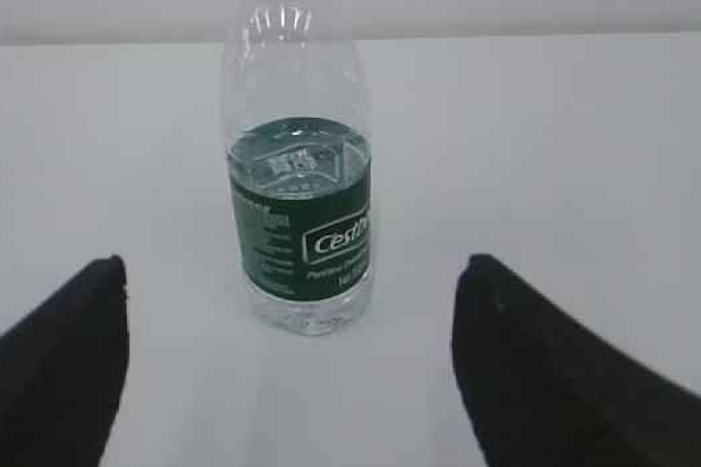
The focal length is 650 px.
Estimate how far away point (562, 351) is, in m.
0.084
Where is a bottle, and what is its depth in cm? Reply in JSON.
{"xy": [295, 107], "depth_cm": 23.5}
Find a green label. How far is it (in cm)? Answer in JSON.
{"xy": [304, 246], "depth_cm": 25.2}
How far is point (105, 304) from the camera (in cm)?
10.3
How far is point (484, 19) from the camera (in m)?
0.511
